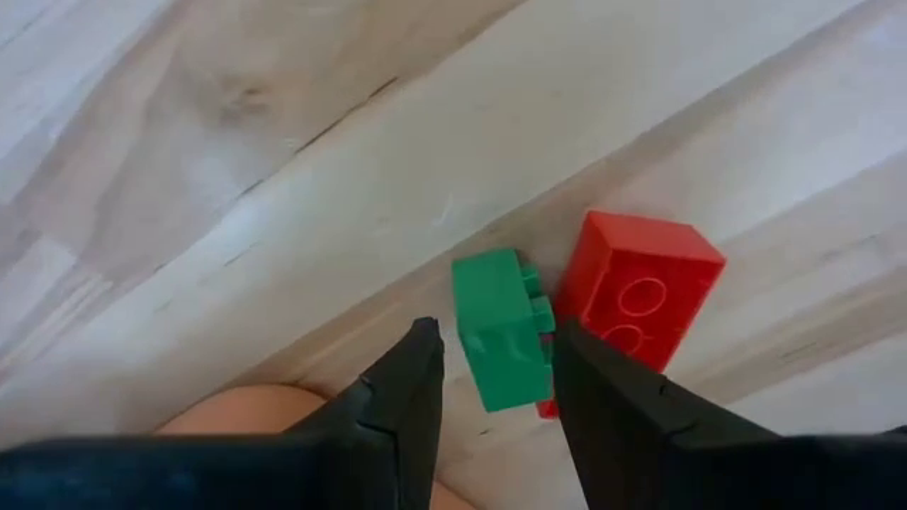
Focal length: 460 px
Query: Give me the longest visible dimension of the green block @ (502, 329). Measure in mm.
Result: 44 mm
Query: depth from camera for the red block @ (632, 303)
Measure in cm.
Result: 12.2 cm
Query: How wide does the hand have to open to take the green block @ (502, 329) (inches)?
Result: 0.9 in
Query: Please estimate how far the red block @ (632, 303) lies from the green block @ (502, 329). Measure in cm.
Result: 3.8 cm
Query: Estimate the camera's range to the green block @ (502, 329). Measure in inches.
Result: 4.3 in
